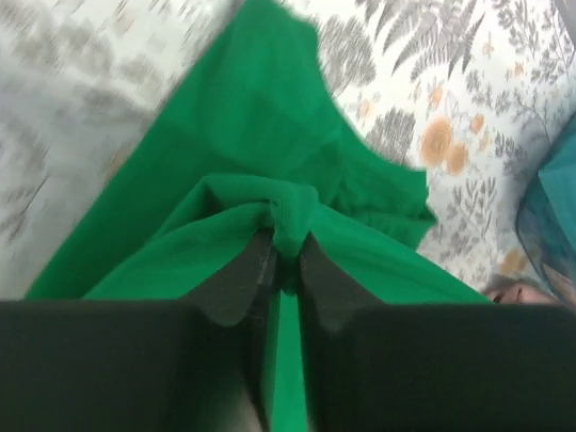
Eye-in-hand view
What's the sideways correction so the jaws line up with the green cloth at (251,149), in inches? Roughly 0.8 inches left.
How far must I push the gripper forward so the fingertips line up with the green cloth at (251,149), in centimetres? Around 8.0 centimetres to go.
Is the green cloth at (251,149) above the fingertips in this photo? Yes.
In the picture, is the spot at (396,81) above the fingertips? Yes.
